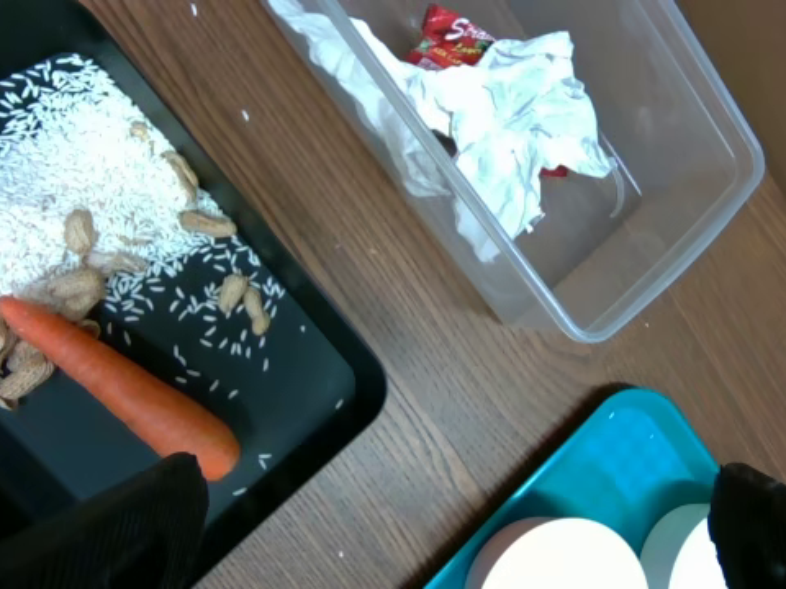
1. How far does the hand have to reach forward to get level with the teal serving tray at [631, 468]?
The teal serving tray at [631, 468] lies ahead of the gripper tips, along the gripper axis, by 22.7 cm.
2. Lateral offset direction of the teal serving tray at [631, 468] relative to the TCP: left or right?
With the gripper as reference, the teal serving tray at [631, 468] sits to the right.
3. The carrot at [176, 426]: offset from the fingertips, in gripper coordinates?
The hand-frame displacement from the fingertips to the carrot at [176, 426] is 14.2 cm left, 10.2 cm down and 13.8 cm forward.
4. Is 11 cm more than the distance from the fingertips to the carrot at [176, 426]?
no
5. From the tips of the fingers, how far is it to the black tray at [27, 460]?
Measured at the fingertips, my distance to the black tray at [27, 460] is 27.8 cm.
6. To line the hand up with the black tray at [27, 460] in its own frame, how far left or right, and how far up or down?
To line the gripper up with the black tray at [27, 460] in its own frame, it should move 21.7 cm left and 11.7 cm down.
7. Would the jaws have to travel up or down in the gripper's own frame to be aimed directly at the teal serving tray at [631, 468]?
To aim directly at the teal serving tray at [631, 468], the end effector must shift, in its own frame, down.
